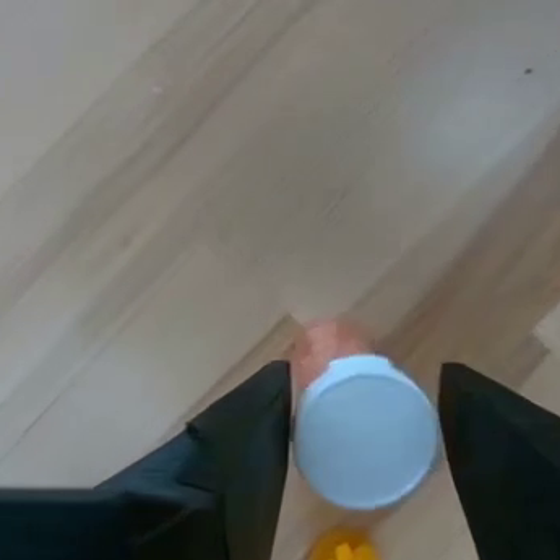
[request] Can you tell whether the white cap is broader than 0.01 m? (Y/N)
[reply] Y
